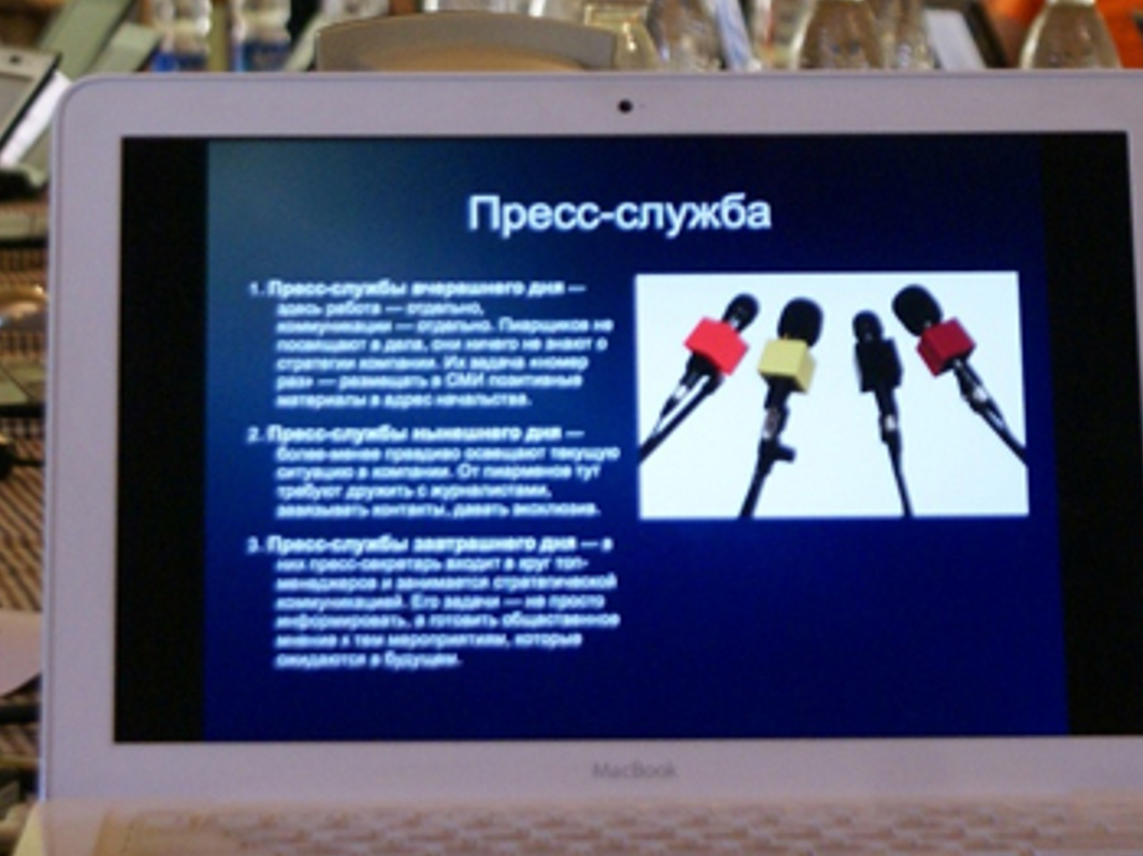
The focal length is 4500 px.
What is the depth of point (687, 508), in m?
1.222
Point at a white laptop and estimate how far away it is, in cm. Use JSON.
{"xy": [602, 602], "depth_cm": 121.6}
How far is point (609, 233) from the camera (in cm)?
124.4
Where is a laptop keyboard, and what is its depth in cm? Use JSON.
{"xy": [644, 838], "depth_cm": 116.3}
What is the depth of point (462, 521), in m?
1.222
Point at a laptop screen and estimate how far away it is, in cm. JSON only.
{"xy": [625, 436], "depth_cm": 122.7}
